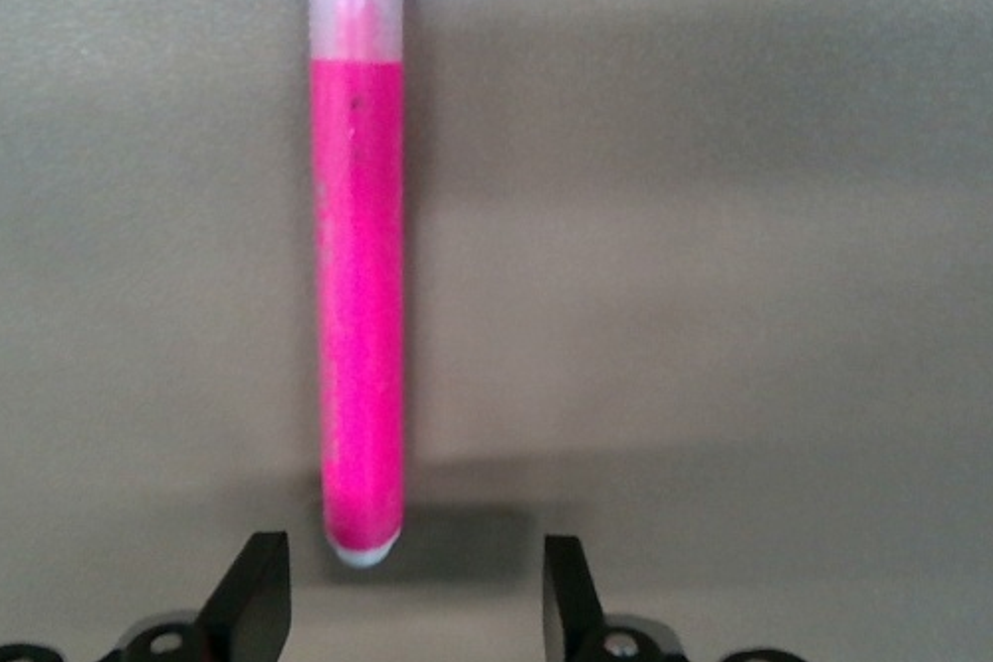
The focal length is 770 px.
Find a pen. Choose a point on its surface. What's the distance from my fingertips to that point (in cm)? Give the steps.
Where the fingertips would meet: at (422, 577), depth ~ 16.4 cm
Pen: at (361, 276), depth ~ 13.4 cm
Forward = object depth - fingertip depth = 13.4 - 16.4 = -3.0 cm
Right of the fingertips ~ -0.9 cm
Down from the fingertips ~ -6.4 cm
Distance = sqrt(forward**2 + right**2 + down**2) = sqrt((-3.0)**2 + (-0.9)**2 + (-6.4)**2) = 7.1 cm
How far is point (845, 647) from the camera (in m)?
0.17
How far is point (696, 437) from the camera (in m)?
0.15
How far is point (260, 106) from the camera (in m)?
0.14
